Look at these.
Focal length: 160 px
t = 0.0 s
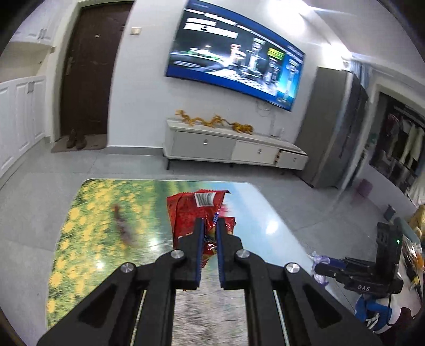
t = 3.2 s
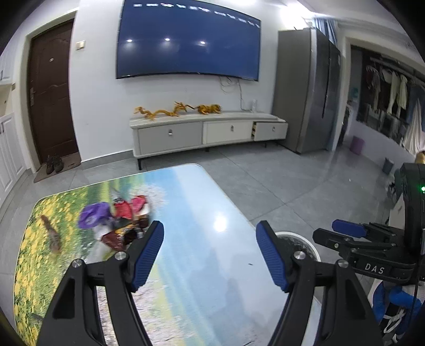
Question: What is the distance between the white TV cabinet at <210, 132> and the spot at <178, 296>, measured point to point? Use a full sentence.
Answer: The vector from the white TV cabinet at <210, 132> to the spot at <178, 296> has a length of 145.7 cm.

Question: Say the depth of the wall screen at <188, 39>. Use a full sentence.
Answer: Along the camera's viewing axis, the wall screen at <188, 39> is 109.0 cm out.

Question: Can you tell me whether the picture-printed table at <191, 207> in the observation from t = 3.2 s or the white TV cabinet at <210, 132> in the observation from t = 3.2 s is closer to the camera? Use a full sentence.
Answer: Between the picture-printed table at <191, 207> in the observation from t = 3.2 s and the white TV cabinet at <210, 132> in the observation from t = 3.2 s, the lens is nearest to the picture-printed table.

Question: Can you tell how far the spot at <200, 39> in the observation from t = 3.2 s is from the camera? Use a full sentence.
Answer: From where the picture was taken, the spot at <200, 39> in the observation from t = 3.2 s is about 112.9 cm away.

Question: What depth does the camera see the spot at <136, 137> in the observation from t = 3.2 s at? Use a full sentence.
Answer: The distance between the lens and the spot at <136, 137> in the observation from t = 3.2 s is 119.7 cm.

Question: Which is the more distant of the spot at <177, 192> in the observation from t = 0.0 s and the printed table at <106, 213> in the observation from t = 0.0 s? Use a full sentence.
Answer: Between the spot at <177, 192> in the observation from t = 0.0 s and the printed table at <106, 213> in the observation from t = 0.0 s, the greater distance from the camera belongs to the spot at <177, 192> in the observation from t = 0.0 s.

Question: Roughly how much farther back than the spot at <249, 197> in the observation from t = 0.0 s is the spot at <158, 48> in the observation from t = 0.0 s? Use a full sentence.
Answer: The distance from the camera to the spot at <158, 48> in the observation from t = 0.0 s minus the distance to the spot at <249, 197> in the observation from t = 0.0 s comes out to 54.7 cm.

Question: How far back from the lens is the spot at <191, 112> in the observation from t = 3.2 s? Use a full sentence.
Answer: The camera sees the spot at <191, 112> in the observation from t = 3.2 s at a depth of 151.8 cm.

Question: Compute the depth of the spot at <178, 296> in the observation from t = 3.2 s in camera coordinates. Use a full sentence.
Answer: The photo places the spot at <178, 296> in the observation from t = 3.2 s at a depth of 18.9 cm.

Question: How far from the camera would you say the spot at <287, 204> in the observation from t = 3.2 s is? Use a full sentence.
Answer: Measured from the camera, the spot at <287, 204> in the observation from t = 3.2 s is 107.3 cm away.

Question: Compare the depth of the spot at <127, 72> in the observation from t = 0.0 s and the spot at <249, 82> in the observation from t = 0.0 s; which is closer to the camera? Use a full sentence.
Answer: Between the spot at <127, 72> in the observation from t = 0.0 s and the spot at <249, 82> in the observation from t = 0.0 s, the one that comes first in depth is the spot at <127, 72> in the observation from t = 0.0 s.

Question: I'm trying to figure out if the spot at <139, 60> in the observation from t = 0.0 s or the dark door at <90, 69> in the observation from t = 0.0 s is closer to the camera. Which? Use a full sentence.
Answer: Of the spot at <139, 60> in the observation from t = 0.0 s and the dark door at <90, 69> in the observation from t = 0.0 s, the lower depth value goes to the spot at <139, 60> in the observation from t = 0.0 s.

